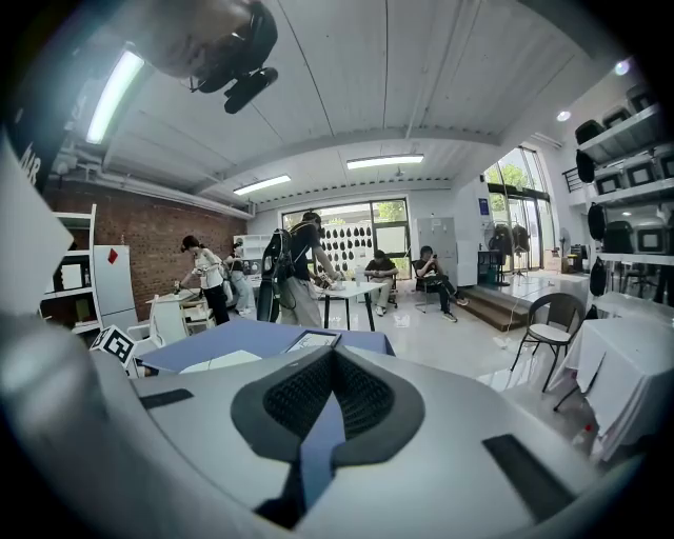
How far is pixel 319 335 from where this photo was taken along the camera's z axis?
57.4 cm

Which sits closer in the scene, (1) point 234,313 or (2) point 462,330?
(2) point 462,330

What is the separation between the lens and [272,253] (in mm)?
1343

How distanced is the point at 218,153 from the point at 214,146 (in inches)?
6.75

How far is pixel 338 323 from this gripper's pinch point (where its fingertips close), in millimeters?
2590

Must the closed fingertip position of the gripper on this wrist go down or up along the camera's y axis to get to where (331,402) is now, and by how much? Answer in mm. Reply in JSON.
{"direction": "down", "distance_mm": 234}

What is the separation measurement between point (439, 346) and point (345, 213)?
3.624m

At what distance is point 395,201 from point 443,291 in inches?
103.56

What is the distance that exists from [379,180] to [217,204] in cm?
385.1

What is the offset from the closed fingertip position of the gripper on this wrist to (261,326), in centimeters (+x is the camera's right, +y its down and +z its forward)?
(-34.0, 22.6, 57.8)

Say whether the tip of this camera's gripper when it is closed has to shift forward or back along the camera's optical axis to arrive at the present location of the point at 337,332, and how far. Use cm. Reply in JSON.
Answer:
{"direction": "forward", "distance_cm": 49.4}

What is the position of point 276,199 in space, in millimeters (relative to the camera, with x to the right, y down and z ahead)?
(-1678, -1929, 4173)

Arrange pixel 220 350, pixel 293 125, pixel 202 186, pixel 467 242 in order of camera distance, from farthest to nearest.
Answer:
pixel 467 242 > pixel 202 186 > pixel 293 125 > pixel 220 350

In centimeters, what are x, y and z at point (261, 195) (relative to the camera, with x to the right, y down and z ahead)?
(-193.3, -189.0, 375.0)

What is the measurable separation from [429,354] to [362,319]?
1281 millimetres

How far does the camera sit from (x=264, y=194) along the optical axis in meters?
3.731

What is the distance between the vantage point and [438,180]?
10.686 feet

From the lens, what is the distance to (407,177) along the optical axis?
10.751 ft

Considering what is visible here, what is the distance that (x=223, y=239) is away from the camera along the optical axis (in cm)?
364.4

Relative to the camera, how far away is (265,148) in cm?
203.1

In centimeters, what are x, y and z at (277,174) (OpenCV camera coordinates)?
(-117.7, -189.0, 286.0)

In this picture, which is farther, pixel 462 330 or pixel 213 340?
pixel 462 330

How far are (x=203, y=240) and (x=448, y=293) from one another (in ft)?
16.379

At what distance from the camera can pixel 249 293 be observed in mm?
3366

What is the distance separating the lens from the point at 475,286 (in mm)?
2850

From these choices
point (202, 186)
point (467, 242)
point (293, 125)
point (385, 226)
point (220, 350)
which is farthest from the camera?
point (385, 226)

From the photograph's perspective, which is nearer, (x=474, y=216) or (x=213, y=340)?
(x=213, y=340)
